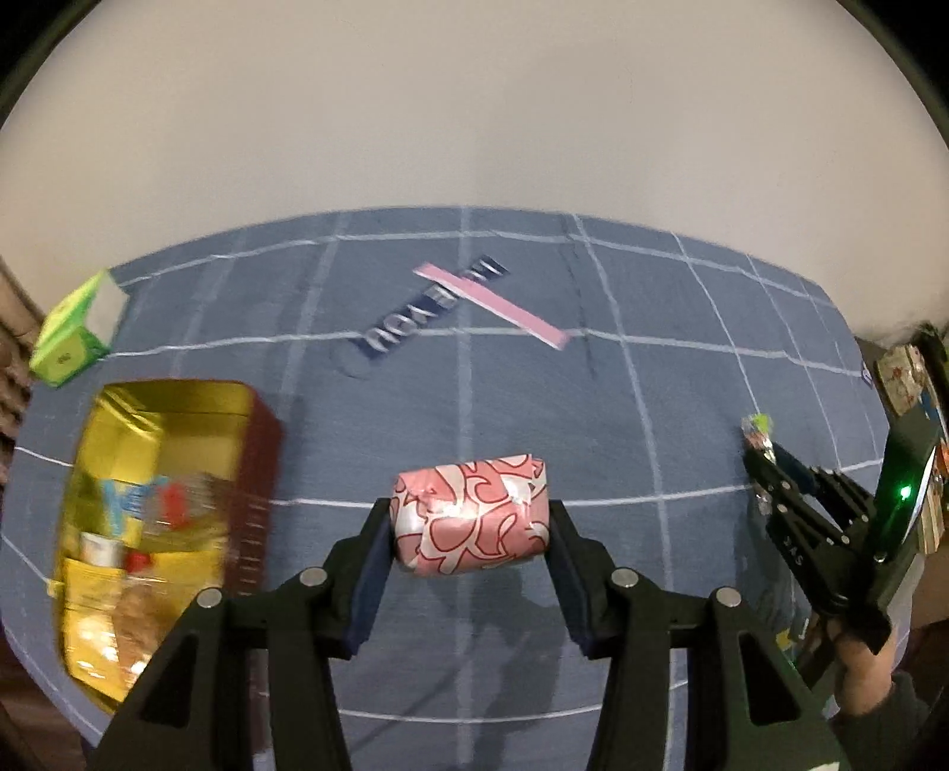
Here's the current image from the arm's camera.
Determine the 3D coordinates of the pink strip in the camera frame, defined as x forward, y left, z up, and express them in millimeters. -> [279, 4, 96]
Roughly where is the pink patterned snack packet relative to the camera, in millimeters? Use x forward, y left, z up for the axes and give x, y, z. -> [101, 2, -31]
